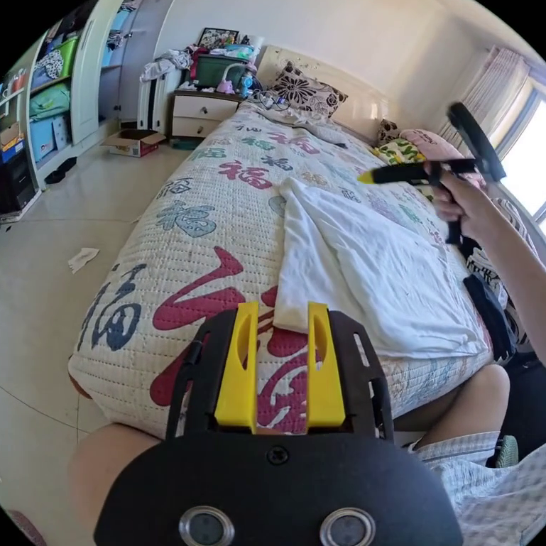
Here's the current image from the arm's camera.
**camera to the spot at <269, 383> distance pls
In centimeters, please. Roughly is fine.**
around 16 cm

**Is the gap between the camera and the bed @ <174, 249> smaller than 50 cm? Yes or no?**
yes

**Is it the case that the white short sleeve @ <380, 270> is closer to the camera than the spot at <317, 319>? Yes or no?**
no

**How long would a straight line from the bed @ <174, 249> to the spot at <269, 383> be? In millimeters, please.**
around 178 mm

